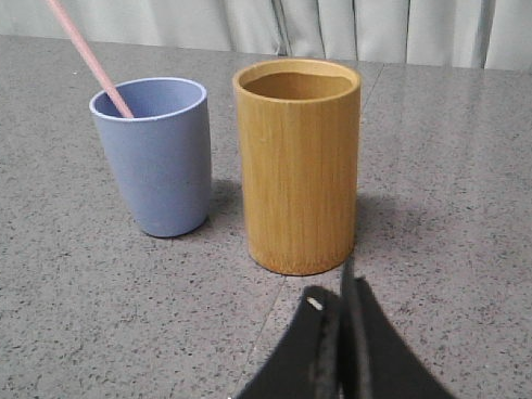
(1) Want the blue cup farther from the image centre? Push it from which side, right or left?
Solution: right
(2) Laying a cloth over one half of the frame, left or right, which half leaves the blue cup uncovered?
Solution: right
